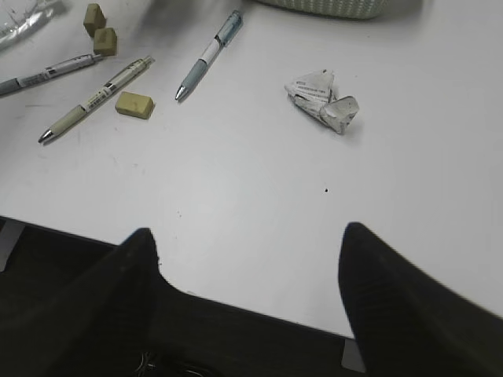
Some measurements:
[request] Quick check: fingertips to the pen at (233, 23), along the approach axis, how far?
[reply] 37.2 cm
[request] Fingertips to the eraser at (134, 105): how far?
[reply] 31.0 cm
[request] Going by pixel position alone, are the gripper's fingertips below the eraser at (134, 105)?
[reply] yes
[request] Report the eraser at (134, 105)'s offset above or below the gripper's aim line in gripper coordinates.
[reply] 2.6 cm down
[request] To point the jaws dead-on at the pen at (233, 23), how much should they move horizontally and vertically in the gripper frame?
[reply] 1.1 cm left; 4.6 cm up
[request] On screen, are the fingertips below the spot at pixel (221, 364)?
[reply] no
